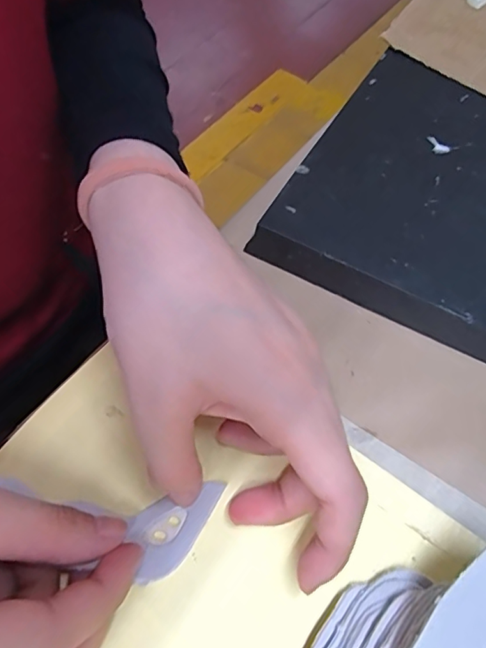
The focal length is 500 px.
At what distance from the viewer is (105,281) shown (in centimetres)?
18.8

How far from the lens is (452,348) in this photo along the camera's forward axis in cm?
23.9

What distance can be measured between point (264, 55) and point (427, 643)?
1.786m

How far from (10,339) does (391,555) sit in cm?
27.4

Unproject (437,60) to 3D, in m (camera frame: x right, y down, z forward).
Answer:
(0.125, -0.170, 0.297)

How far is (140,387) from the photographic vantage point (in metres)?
0.179

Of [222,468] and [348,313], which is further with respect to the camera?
[348,313]

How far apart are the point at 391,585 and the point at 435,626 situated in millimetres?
31

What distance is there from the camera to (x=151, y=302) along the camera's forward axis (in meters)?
0.177

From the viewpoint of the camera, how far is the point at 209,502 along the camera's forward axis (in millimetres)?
215

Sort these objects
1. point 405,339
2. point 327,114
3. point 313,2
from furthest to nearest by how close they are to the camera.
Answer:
point 313,2
point 327,114
point 405,339

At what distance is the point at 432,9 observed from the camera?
308mm

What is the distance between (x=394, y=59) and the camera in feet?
1.003

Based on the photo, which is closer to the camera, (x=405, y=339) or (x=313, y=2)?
(x=405, y=339)

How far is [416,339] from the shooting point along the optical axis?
24.3 centimetres

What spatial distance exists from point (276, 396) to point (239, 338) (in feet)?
0.076

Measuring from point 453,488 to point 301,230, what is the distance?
0.436 feet

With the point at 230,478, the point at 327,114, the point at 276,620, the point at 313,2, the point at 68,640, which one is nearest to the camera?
the point at 68,640

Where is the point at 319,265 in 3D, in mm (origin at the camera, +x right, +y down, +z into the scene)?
(39, -31, 248)

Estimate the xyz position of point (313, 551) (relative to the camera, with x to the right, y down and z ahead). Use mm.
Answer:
(25, 78, 183)

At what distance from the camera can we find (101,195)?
0.624ft

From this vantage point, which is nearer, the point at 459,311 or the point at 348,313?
the point at 459,311

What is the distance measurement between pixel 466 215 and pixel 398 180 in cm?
3.9
